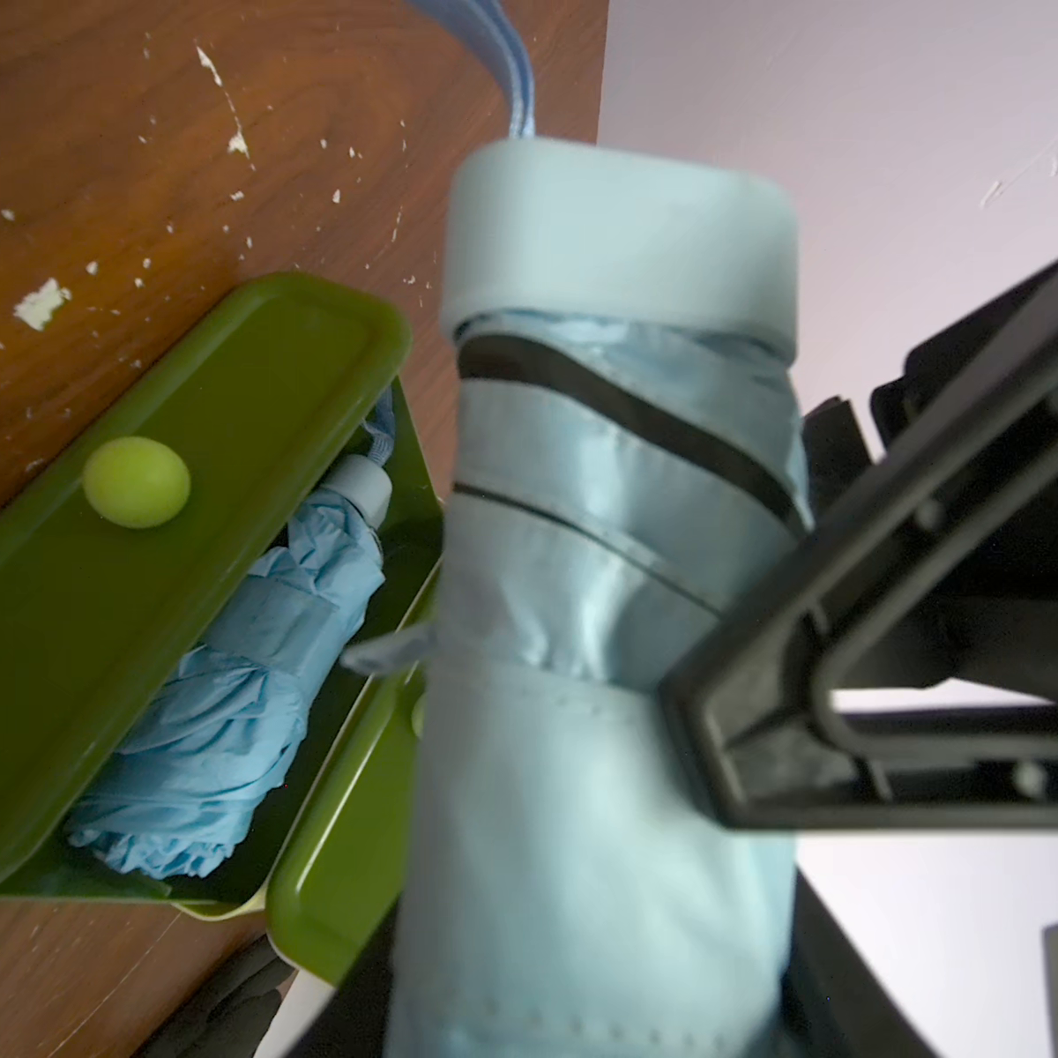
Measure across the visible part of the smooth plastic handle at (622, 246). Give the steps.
True size ≈ 4.3 cm
Endpoints: (446, 229), (798, 264)
Size in the image = √((798 − 446)² + (264 − 229)²) = 354 px
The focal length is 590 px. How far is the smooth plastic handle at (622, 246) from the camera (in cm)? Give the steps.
Distance from the camera = focal length × true size / size in the image = 590 × 4.3 / 354 = 7.2 cm
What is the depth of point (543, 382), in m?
0.07
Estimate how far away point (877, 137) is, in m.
0.50
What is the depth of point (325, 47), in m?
0.25
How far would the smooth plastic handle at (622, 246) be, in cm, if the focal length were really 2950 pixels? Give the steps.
Distance from the camera = focal length × true size / size in the image = 2950 × 4.3 / 354 = 35.8 cm
